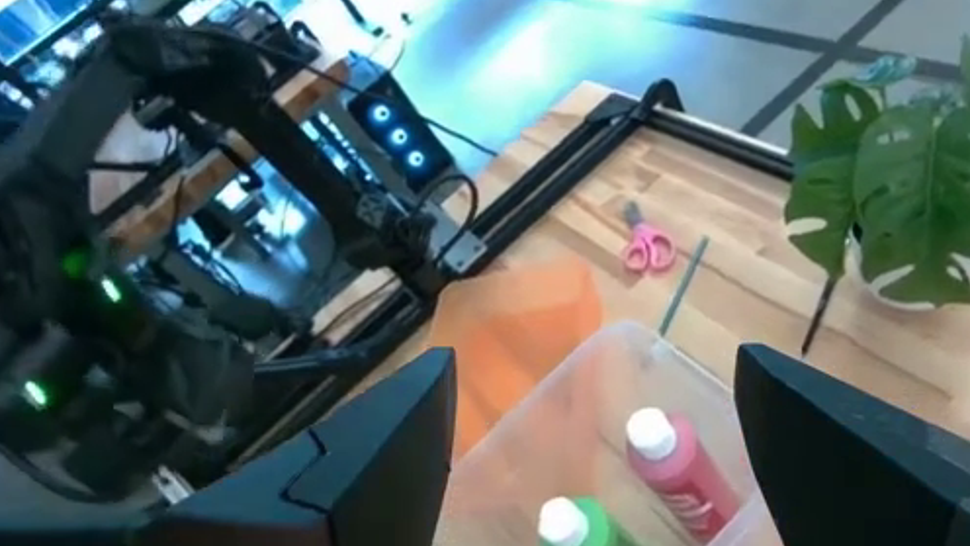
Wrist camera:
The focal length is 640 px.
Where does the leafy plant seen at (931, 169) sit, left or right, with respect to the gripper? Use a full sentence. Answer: With the gripper as reference, the leafy plant seen at (931, 169) sits to the right.
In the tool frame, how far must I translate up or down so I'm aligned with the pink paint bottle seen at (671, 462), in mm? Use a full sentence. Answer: The up/down offset of the pink paint bottle seen at (671, 462) from the tool axis, in the gripper frame, is 210 millimetres down.
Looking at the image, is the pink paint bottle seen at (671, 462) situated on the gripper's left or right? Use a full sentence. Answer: Measured against the claw, the pink paint bottle seen at (671, 462) lies right.
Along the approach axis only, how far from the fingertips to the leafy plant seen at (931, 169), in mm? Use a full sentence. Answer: For the fingertips to be even with the leafy plant seen at (931, 169), the arm must advance 299 millimetres.
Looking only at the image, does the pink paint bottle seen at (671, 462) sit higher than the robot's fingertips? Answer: No.
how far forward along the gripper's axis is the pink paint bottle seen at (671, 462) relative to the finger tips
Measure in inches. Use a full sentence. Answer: The approach-axis offset between the TCP and the pink paint bottle seen at (671, 462) is 10 inches.
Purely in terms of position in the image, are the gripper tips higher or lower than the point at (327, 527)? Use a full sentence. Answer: In the image, the gripper tips appear higher than the point at (327, 527).
